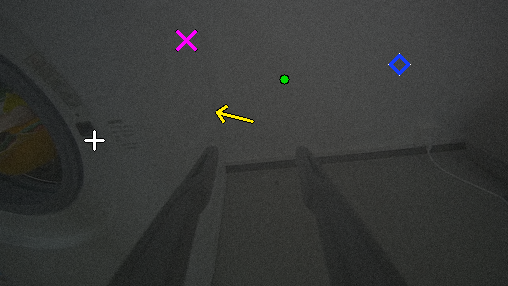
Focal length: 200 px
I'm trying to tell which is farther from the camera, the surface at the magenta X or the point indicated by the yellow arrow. Out of the surface at the magenta X and the point indicated by the yellow arrow, the one further from the camera is the point indicated by the yellow arrow.
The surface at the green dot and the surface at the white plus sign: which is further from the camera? Comparing the surface at the white plus sign and the surface at the green dot, the more distant object is the surface at the green dot.
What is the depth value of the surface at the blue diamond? The surface at the blue diamond is at a depth of 0.731 metres.
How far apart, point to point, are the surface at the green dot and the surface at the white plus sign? Between the surface at the green dot and the surface at the white plus sign, the distance is 0.627 metres.
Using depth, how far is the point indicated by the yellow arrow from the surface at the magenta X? The distance from the point indicated by the yellow arrow to the surface at the magenta X is 0.340 metres.
